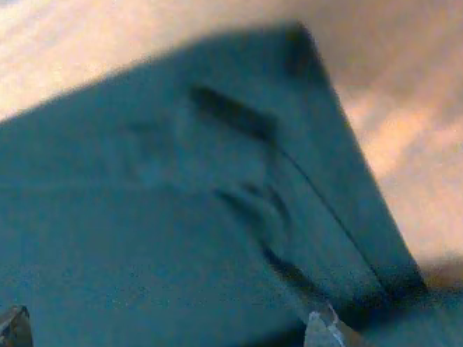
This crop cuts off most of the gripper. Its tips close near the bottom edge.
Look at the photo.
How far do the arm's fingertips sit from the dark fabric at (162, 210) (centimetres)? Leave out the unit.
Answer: 19.0
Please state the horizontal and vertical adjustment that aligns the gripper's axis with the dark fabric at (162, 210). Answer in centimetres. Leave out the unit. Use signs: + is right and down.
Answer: [-0.5, 6.5]
